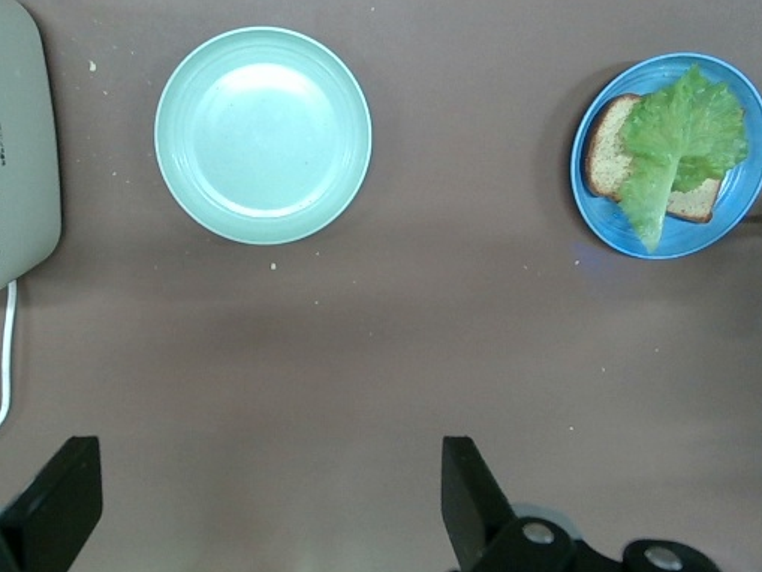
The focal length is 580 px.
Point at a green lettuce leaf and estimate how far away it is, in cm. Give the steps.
Pixel: (683, 134)
Edge pixels: (619, 203), (730, 91)
Size in pixels = √((730 - 619)² + (203 - 91)²) = 158 px
True size ≈ 14.0 cm
Depth = focal length × true size / size in pixels = 580 × 14.0 / 158 = 51.4 cm
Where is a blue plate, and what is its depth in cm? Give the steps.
Pixel: (683, 237)
Edge pixels: (594, 232), (746, 79)
Size in pixels = √((746 - 594)² + (232 - 79)²) = 216 px
True size ≈ 20.1 cm
Depth = focal length × true size / size in pixels = 580 × 20.1 / 216 = 54.0 cm
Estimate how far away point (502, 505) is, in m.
0.116
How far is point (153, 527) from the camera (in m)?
0.643
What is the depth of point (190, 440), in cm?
62.2
